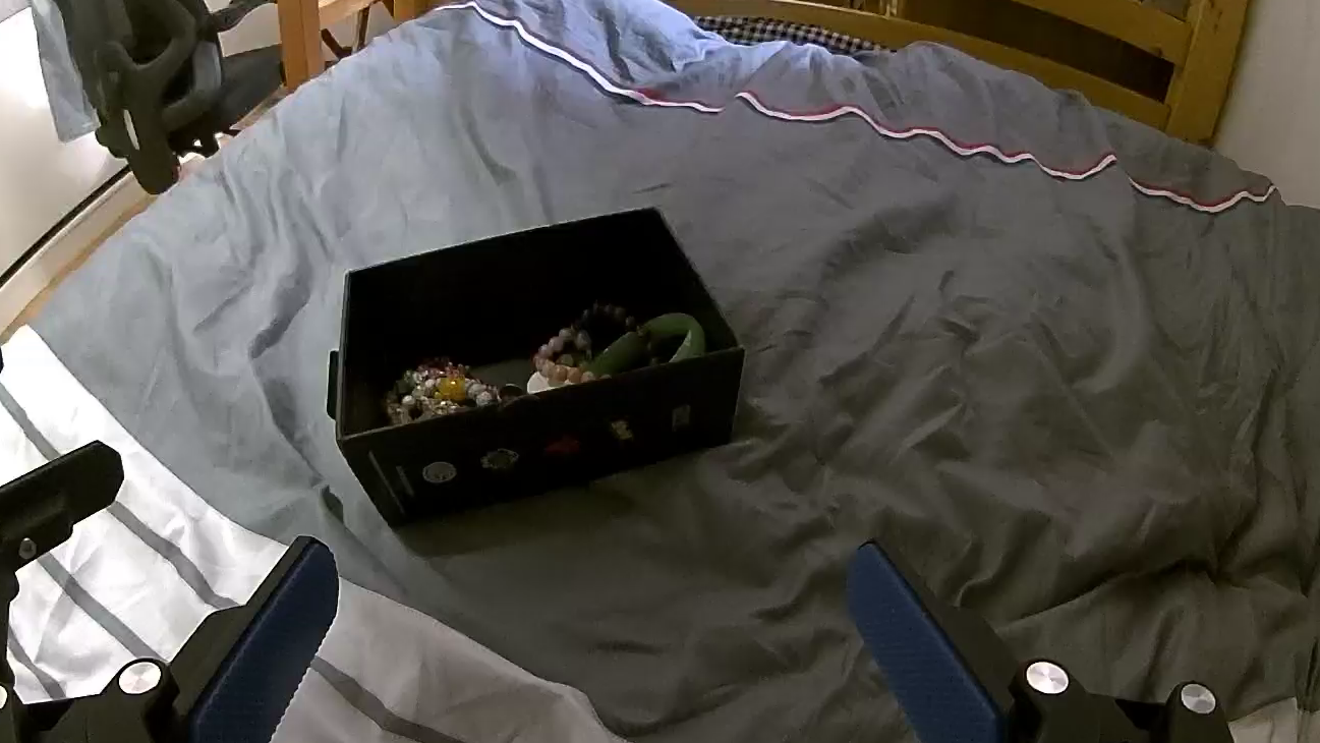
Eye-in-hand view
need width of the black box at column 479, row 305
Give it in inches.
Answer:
about 7.0 inches
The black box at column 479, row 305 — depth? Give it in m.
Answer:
about 0.340 meters
